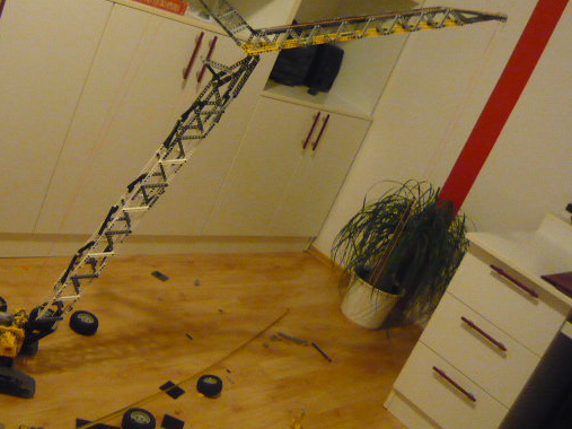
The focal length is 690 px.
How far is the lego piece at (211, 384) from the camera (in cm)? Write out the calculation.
Edges: (196, 386), (223, 386)
Physical size ~ 9.3 cm
Apparent size = 223 - 196 = 27 px
Depth = focal length * physical size / apparent size = 690 * 9.3 / 27 = 237.7 cm
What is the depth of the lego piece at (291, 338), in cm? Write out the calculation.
Edges: (277, 334), (309, 343)
Physical size ~ 13.6 cm
Apparent size = sqrt((309 - 277)**2 + (343 - 334)**2) = 33 px
Depth = focal length * physical size / apparent size = 690 * 13.6 / 33 = 284.4 cm
